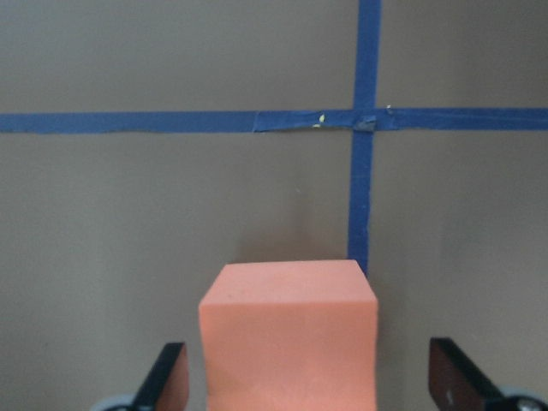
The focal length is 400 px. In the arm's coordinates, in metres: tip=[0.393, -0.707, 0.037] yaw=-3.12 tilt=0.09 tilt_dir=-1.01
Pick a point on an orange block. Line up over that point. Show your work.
Orange block: at (288, 329)
Spot straight below the gripper: (305, 350)
Gap right in the image ≈ -0.006 m
Gap up in the image ≈ 0.018 m
Image right, in the arm's axes = (cos(yaw), sin(yaw)) = (cos(-3.12), sin(-3.12)) = (-1.000, -0.022)
Image up, in the arm's axes = (-sin(yaw), cos(yaw)) = (0.022, -1.000)
Move = gap right · image right + gap up · image up = -0.006 · (-1.000, -0.022) + 0.018 · (0.022, -1.000) = (0.006, -0.018) m
Goal = tip + move = (0.393, -0.707) + (0.006, -0.018) = (0.399, -0.725) m
Length of the move = √(0.006² + (-0.018)²) = 0.019 m
Lined up to begin with (within 0.02 m)? 0.019 < 0.02, so yes
